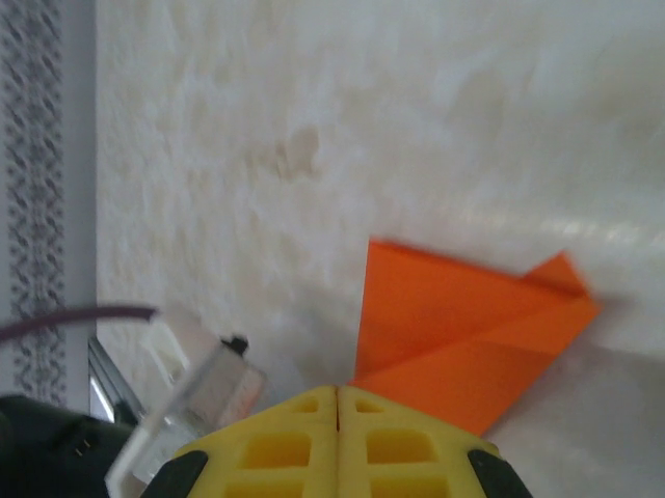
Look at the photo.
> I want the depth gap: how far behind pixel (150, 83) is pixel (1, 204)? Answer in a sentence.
Seen from the camera, pixel (1, 204) lies further off than pixel (150, 83) by about 18.6 cm.
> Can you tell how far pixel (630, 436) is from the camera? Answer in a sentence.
The image puts pixel (630, 436) at a depth of 11.0 cm.
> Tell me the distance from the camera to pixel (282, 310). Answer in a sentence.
The camera is separated from pixel (282, 310) by 23.8 cm.
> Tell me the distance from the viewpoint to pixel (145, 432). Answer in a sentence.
From the viewpoint of this photo, pixel (145, 432) is 13.8 cm away.
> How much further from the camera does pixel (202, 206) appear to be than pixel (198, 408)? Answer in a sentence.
The depth gap between pixel (198, 408) and the farther pixel (202, 206) is 18.3 cm.
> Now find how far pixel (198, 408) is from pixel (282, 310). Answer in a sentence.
A straight line from pixel (282, 310) to pixel (198, 408) would be 10.6 cm long.
